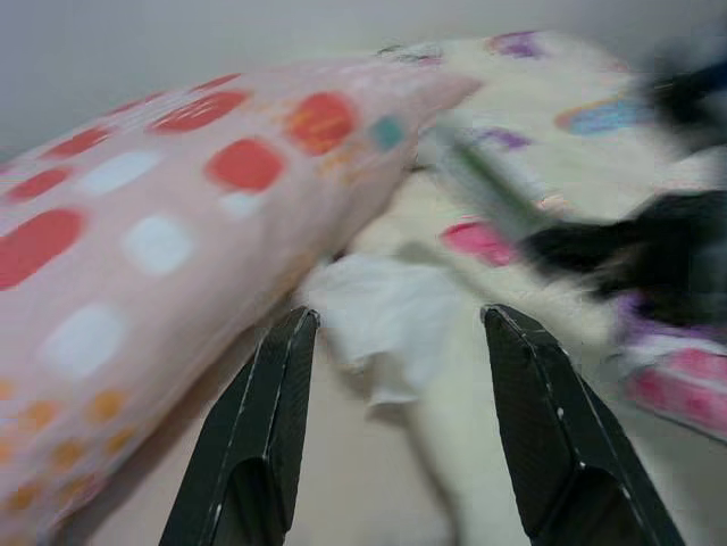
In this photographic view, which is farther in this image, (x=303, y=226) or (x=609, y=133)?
(x=609, y=133)

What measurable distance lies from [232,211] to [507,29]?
917 mm

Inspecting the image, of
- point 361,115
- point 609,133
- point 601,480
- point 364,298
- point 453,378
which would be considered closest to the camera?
point 601,480

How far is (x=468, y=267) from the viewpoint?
0.394 metres

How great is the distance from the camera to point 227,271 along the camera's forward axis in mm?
304

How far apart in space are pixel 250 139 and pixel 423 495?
28.6 centimetres

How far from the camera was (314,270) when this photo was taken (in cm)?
38.0

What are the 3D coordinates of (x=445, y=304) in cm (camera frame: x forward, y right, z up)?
(34.1, 5.6, -2.3)

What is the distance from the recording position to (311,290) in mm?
367

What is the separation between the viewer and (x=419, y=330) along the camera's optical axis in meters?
0.314

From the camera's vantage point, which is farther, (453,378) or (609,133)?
(609,133)

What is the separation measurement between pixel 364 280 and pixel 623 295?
17.5cm

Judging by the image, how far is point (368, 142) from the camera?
41.0 cm

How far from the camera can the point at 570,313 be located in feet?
1.152

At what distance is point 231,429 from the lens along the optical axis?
71 mm

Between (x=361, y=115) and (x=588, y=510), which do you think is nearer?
(x=588, y=510)

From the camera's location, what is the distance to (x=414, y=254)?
409 millimetres

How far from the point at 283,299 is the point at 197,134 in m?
0.148

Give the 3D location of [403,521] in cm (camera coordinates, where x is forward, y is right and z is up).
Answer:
(27.7, 2.1, -14.9)

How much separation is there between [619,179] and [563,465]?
23.02 inches

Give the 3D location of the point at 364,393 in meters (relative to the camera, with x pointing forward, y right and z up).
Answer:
(0.342, -0.004, -0.089)

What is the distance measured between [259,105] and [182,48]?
1.813 ft

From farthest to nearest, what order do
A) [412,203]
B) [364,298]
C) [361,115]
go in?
[412,203]
[361,115]
[364,298]
